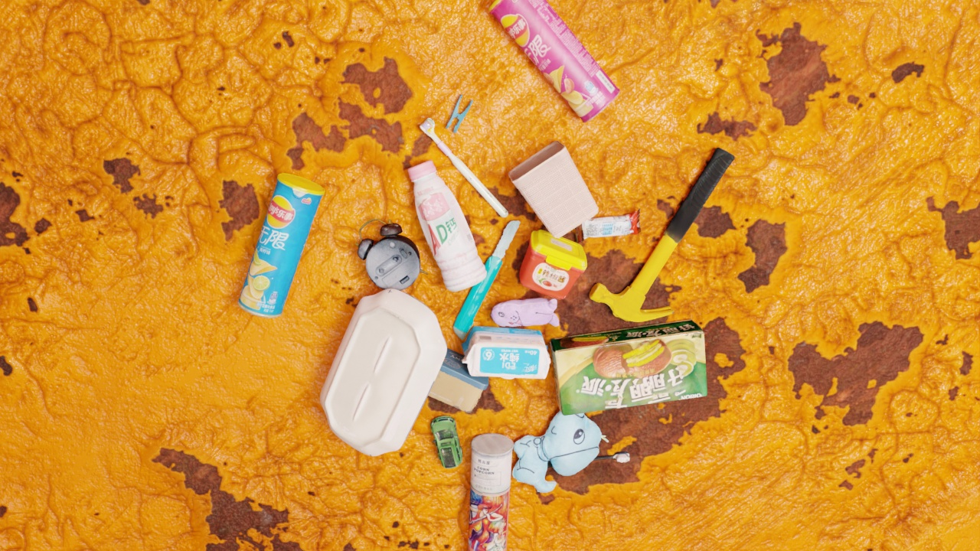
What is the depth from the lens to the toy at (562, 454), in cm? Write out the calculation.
Opposite edges: (515, 479), (595, 423)
True span across the view ~ 16.3 cm
Span in the image = sqrt((595 - 515)**2 + (479 - 423)**2) = 98 px
Focal length ~ 700 px
Distance = focal length * true span / span in the image = 700 * 16.3 / 98 = 116.4 cm
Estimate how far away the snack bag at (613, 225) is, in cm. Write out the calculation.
Opposite edges: (582, 230), (639, 221)
True span across the view ~ 8.9 cm
Span in the image = sqrt((639 - 582)**2 + (230 - 221)**2) = 58 px
Distance = focal length * true span / span in the image = 700 * 8.9 / 58 = 107.4 cm
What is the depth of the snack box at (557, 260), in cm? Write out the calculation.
Opposite edges: (527, 250), (584, 272)
True span across the view ~ 9.3 cm
Span in the image = sqrt((584 - 527)**2 + (272 - 250)**2) = 61 px
Distance = focal length * true span / span in the image = 700 * 9.3 / 61 = 106.7 cm
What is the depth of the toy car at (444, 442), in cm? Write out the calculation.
Opposite edges: (441, 416), (452, 467)
True span across the view ~ 8.9 cm
Span in the image = sqrt((452 - 441)**2 + (467 - 416)**2) = 52 px
Distance = focal length * true span / span in the image = 700 * 8.9 / 52 = 119.8 cm
